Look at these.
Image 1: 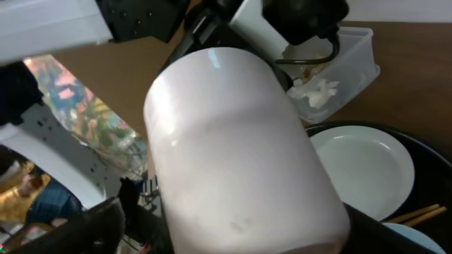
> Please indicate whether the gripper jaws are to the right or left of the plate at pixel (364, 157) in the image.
left
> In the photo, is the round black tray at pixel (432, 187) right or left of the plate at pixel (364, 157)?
right
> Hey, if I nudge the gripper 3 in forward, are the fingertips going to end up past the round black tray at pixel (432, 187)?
no
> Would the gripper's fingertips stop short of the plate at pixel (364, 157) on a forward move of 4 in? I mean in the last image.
yes
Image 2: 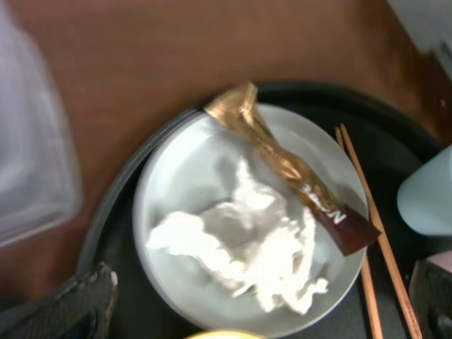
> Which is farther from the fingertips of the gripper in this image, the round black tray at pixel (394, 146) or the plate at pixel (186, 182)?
round black tray
